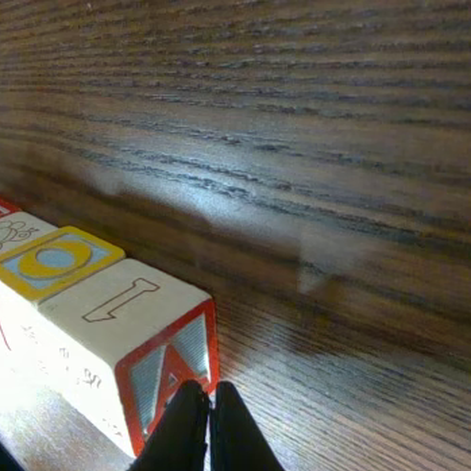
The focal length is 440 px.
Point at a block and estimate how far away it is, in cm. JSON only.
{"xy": [120, 342], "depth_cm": 9.0}
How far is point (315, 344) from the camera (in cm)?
8.8
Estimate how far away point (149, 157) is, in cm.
10.1
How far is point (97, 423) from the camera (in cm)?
10.1
